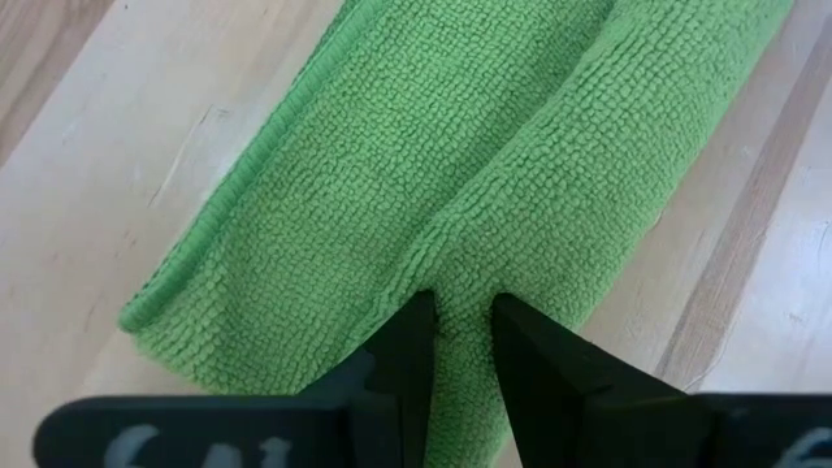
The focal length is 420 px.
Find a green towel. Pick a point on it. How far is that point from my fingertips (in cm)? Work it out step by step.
Where the fingertips would meet: pixel (458, 311), depth ≈ 11.0 cm
Green towel: pixel (458, 281), depth ≈ 9.7 cm
Forward = object depth - fingertip depth = 9.7 - 11.0 = -1.3 cm
Right of the fingertips ≈ -0.1 cm
Down from the fingertips ≈ -0.9 cm
Straight-line distance = sqrt(forward^2 + right^2 + down^2) = sqrt((-1.3)^2 + (-0.1)^2 + (-0.9)^2) = 1.6 cm
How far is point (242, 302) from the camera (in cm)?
9.7
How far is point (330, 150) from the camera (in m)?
0.098
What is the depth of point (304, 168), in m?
0.098
